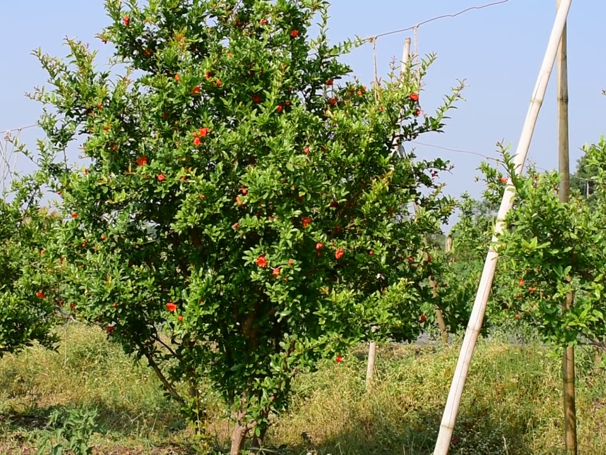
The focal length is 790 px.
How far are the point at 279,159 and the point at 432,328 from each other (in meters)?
5.12

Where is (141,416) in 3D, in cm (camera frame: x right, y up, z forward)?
(-145, -169, 705)

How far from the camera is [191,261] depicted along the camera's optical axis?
4679mm

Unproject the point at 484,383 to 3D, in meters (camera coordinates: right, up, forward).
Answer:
(1.58, -1.36, 6.88)

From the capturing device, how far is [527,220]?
3.54 m

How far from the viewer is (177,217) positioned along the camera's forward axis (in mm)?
4238

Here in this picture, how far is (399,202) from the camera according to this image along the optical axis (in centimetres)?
456

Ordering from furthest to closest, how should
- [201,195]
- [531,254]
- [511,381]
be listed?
[511,381], [201,195], [531,254]

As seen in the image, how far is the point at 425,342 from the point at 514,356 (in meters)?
2.44

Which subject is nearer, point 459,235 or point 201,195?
point 201,195

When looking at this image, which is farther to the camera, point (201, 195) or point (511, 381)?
point (511, 381)

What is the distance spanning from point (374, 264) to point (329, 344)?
628 millimetres

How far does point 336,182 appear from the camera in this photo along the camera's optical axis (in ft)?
14.5

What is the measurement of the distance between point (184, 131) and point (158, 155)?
30 cm

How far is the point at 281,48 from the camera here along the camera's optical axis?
489cm

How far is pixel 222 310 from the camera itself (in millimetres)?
4593

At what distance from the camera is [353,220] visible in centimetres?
449

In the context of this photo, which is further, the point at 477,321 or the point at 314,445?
the point at 314,445

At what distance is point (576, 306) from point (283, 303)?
1.61 metres

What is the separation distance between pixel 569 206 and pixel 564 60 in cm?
144

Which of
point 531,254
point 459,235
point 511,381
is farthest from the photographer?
point 511,381

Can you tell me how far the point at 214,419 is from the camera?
6.58m

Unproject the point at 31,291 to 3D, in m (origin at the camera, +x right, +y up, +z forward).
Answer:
(-2.07, -0.49, 6.00)
